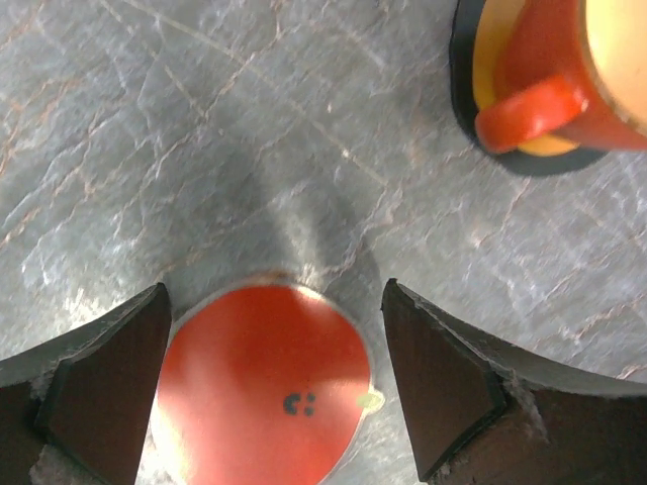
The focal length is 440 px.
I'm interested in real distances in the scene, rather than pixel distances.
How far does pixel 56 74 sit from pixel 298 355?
12.8 cm

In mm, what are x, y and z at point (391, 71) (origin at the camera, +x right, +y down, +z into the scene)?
(24, -61, 158)

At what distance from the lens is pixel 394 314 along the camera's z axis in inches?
5.52

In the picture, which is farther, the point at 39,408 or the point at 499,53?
the point at 499,53

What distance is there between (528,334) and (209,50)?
0.159m

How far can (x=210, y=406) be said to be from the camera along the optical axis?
0.511ft

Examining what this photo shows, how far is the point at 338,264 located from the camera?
16.1 centimetres

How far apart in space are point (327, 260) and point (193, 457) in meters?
0.088

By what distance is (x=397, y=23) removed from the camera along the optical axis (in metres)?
0.157

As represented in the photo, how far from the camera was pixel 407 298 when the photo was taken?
0.128 meters

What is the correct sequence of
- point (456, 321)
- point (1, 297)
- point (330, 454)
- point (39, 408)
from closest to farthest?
point (39, 408) → point (456, 321) → point (1, 297) → point (330, 454)

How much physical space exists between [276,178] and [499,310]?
0.100 meters

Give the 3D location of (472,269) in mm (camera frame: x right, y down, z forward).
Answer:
(56, 10, 171)

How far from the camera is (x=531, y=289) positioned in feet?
0.580

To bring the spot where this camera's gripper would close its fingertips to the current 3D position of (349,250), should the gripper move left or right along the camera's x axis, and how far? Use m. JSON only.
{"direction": "right", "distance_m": 0.025}

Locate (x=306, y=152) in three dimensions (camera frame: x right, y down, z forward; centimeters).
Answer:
(-0.6, -3.2, 15.5)

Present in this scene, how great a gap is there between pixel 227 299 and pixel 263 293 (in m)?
0.013

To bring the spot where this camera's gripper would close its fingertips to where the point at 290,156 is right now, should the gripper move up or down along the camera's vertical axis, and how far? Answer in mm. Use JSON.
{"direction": "up", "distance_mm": 48}

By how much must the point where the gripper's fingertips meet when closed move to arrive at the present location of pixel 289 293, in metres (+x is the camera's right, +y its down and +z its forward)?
(0.004, 0.001, 0.009)

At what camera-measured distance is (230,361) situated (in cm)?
15.6

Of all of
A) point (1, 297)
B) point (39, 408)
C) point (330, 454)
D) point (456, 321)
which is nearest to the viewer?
point (39, 408)

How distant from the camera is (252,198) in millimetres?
153

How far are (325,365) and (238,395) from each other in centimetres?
3.4

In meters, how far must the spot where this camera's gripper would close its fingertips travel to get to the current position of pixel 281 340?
0.021

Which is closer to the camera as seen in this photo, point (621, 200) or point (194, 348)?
point (194, 348)

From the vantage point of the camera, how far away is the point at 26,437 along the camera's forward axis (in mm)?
62
